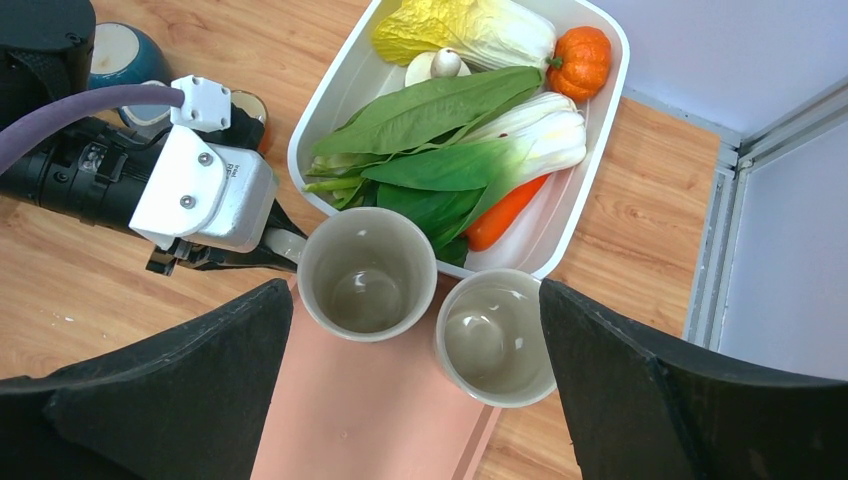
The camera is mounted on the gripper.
Would the gripper be moving away from the pink tray at (x=372, y=419) if it shifted to the right?
[A] Yes [B] No
Answer:
A
If the robot picked up the white bin at (x=360, y=77), would it need to carry it left or right to reach the carrot?
[A] left [B] right
Answer:
B
The small pumpkin is where the pink tray at (x=372, y=419) has to end up. Which way does it move, left or right?
[A] left [B] right
Answer:
B
To get to the carrot, does the small pumpkin need to travel up or down in the frame?
[A] down [B] up
Answer:
A
The pink tray at (x=372, y=419) doesn't move. Which direction in the frame, up or down, does the small pumpkin have to travel to reach it?
[A] up [B] down
Answer:
B
